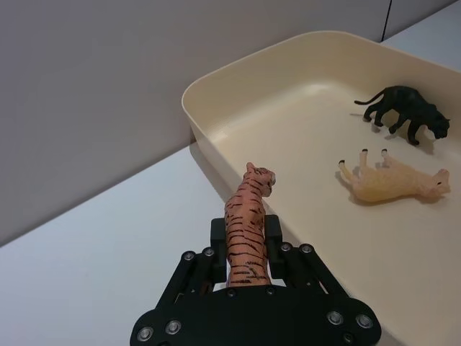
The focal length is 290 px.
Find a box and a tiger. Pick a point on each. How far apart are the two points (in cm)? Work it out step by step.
Box: pixel (216, 100), depth ≈ 36.2 cm
Tiger: pixel (247, 232), depth ≈ 15.7 cm
Offset across the image ≈ 12.5 cm
Depth offset = 36.2 - 15.7 = 20.5 cm
Distance = √(offset across the image² + depth offset²) = √(12.5² + 20.5²) = 24.0 cm
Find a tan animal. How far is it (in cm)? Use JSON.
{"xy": [392, 184], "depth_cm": 27.2}
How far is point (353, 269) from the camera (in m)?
0.25
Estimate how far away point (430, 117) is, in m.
0.30
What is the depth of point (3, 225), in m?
0.30
